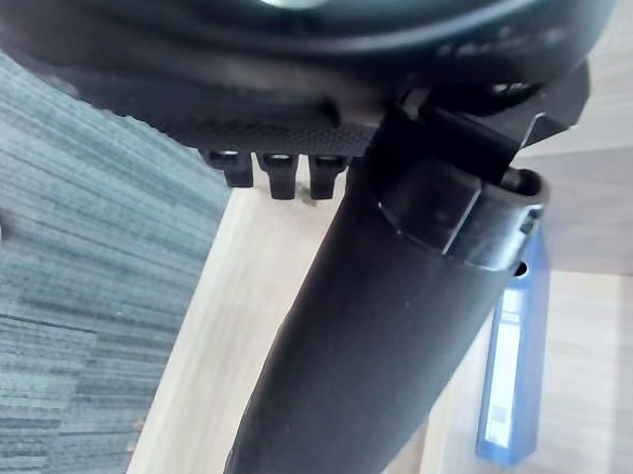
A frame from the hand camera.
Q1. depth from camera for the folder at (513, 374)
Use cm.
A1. 36 cm

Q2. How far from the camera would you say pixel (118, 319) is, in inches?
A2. 20 in

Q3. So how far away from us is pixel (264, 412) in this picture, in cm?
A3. 7 cm

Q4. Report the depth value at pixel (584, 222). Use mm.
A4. 398 mm

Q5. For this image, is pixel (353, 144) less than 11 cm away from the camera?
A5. yes

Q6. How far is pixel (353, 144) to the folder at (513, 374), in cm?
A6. 40 cm

